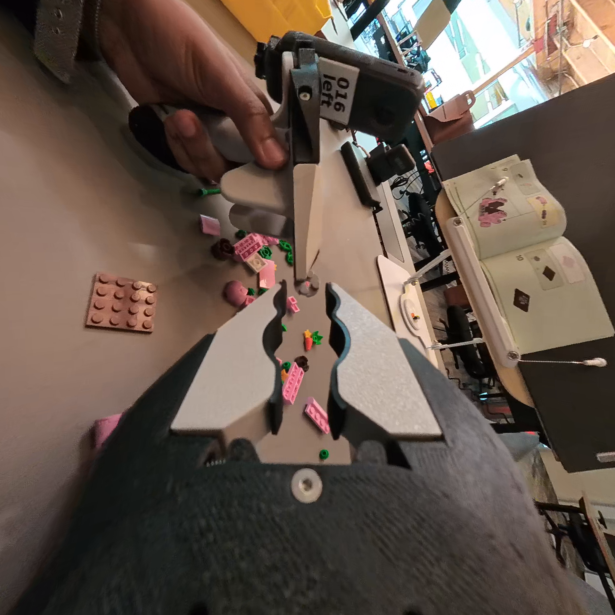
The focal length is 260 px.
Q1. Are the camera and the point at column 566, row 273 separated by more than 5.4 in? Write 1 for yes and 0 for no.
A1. 1

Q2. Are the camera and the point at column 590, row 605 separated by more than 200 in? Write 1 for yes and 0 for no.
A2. 0

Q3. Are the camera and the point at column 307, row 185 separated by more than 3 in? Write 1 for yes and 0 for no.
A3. 1

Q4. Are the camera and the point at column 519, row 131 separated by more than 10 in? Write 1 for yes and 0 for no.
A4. 1

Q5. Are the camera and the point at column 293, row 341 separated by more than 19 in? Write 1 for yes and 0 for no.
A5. 0

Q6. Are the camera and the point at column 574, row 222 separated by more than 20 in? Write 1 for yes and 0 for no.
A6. 0

